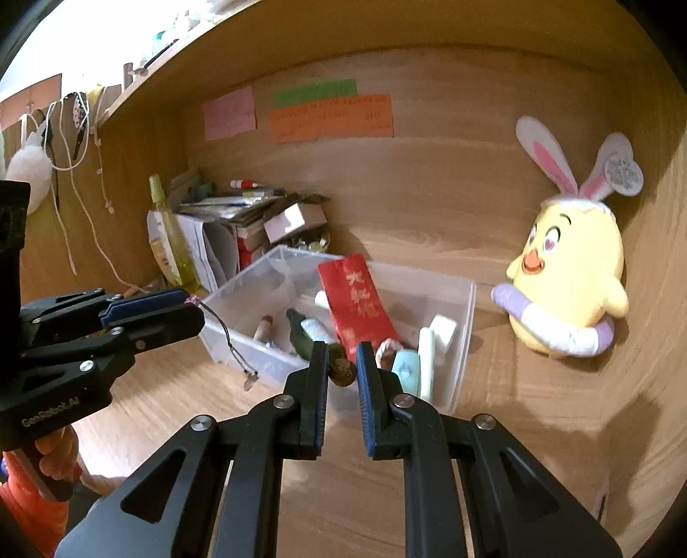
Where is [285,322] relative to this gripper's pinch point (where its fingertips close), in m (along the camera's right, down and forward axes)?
(-0.072, 0.014, 0.215)

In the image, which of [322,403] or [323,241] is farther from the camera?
[323,241]

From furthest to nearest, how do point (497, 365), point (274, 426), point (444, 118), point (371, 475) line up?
1. point (444, 118)
2. point (497, 365)
3. point (371, 475)
4. point (274, 426)

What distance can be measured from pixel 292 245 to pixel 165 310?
300 millimetres

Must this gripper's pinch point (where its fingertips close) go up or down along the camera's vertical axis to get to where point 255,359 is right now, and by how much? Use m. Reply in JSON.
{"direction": "down", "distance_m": 0.032}

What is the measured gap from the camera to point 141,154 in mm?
385

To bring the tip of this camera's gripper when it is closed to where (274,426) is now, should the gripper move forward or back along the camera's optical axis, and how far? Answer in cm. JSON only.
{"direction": "back", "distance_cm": 6.3}

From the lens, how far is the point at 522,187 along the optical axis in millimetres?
274

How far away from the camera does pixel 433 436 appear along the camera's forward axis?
0.201 ft

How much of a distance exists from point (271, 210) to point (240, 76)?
24.4cm

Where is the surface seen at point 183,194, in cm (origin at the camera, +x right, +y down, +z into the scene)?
(-31.2, -18.0, 44.6)

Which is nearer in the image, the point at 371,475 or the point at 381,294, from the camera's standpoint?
the point at 371,475

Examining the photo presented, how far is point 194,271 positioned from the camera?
428 mm

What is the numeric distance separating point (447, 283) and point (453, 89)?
25.1cm

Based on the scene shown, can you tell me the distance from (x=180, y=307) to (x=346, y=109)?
13.63 inches

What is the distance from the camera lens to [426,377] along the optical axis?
21.3 centimetres

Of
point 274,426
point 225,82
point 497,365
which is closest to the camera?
point 274,426

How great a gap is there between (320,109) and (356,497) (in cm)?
46.7

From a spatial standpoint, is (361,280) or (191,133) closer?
(361,280)

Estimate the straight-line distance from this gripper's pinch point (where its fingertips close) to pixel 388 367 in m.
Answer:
0.125

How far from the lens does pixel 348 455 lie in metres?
0.190

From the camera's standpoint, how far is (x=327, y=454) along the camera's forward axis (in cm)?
19.1

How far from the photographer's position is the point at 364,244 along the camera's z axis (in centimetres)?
43.1

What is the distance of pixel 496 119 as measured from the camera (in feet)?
0.801

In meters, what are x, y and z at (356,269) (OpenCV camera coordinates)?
(0.019, -0.016, 0.296)

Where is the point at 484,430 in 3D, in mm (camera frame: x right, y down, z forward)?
(42, 42, 59)
